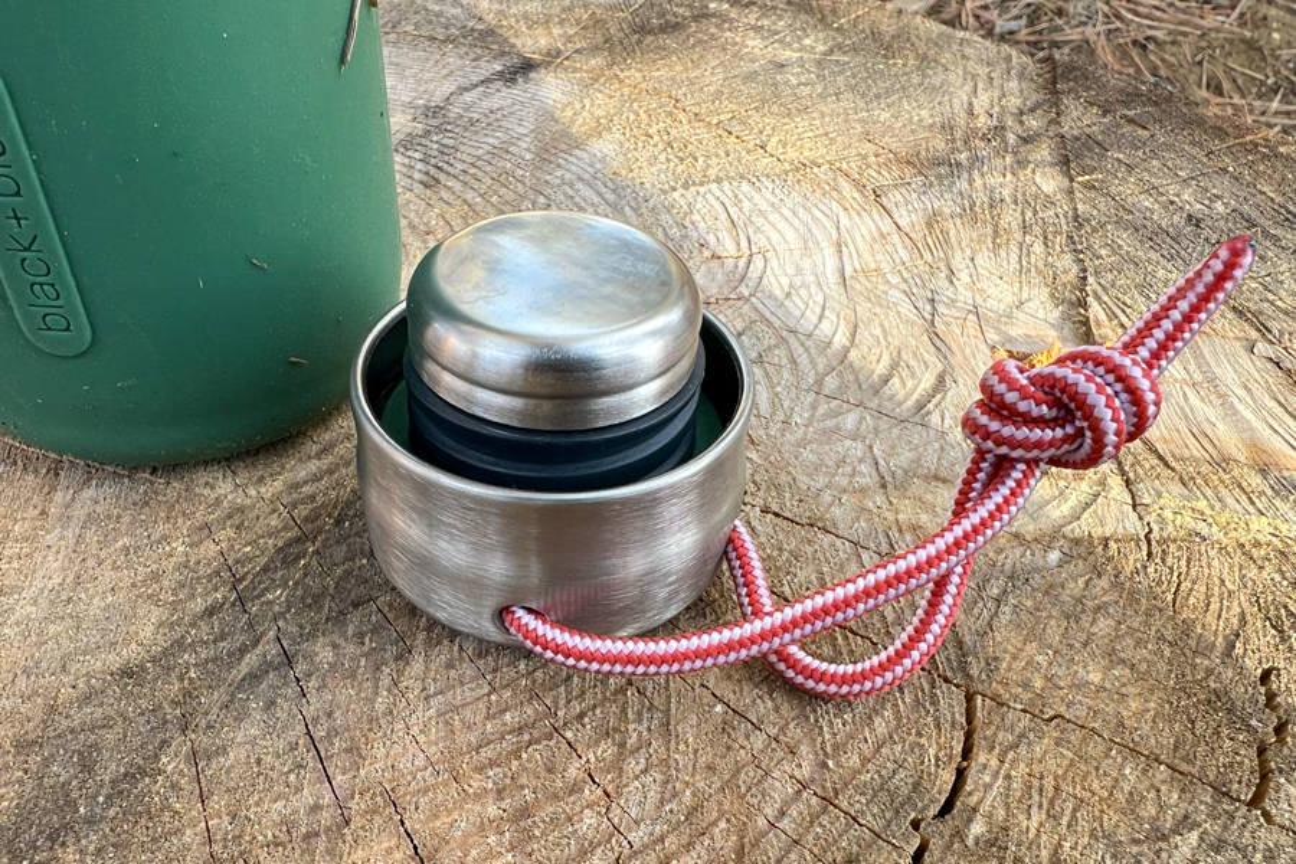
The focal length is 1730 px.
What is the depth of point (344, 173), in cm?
33.1
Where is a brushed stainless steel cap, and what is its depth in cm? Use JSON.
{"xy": [553, 321], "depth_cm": 28.5}
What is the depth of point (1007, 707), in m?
0.305
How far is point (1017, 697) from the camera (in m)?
0.306
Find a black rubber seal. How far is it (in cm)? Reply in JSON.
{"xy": [555, 448], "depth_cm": 29.4}
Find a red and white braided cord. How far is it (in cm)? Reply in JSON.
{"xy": [981, 507], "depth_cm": 29.7}
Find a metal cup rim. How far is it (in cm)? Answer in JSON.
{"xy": [534, 496], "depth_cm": 28.6}
